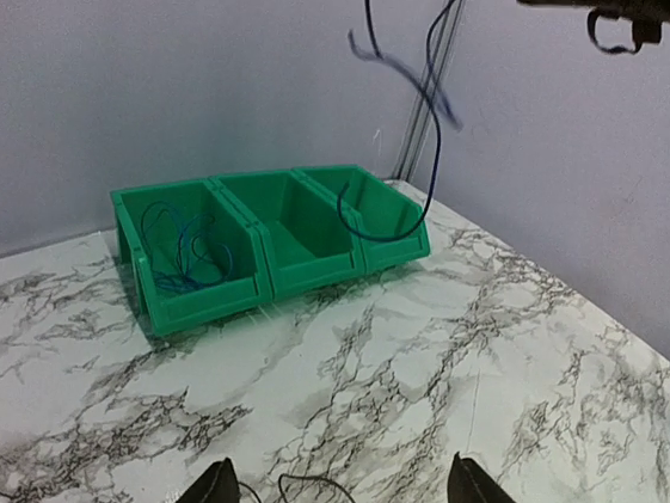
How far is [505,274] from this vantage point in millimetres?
588

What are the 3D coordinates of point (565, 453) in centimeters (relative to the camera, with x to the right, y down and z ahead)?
(22.6, 19.5, 31.6)

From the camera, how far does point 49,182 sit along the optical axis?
1.348ft

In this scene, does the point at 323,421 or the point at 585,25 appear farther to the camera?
the point at 585,25

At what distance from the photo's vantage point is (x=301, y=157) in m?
0.680

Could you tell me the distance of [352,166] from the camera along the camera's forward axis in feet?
1.975

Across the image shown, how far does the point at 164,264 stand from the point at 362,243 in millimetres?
229

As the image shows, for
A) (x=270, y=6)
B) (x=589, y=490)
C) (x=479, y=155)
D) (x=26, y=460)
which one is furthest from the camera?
(x=479, y=155)

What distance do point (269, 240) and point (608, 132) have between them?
57.2 centimetres

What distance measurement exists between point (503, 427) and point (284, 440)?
207mm

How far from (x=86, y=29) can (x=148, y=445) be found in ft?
1.415

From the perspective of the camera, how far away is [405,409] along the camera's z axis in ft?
1.111

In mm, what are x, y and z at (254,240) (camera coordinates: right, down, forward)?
(-76, -10, 380)

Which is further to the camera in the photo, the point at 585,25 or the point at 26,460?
the point at 585,25

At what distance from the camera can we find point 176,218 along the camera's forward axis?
0.459m

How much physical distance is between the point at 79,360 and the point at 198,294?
0.128 m

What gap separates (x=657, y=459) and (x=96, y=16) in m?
0.810

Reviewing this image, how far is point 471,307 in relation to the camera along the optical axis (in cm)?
49.3

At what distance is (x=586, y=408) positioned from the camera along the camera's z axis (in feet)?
1.221

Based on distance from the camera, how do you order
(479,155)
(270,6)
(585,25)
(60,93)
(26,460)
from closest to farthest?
(26,460) < (60,93) < (270,6) < (585,25) < (479,155)

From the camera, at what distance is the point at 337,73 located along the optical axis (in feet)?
2.061

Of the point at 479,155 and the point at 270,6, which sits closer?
the point at 270,6

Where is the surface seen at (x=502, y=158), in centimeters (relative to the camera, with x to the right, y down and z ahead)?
(31.7, -18.0, 71.2)
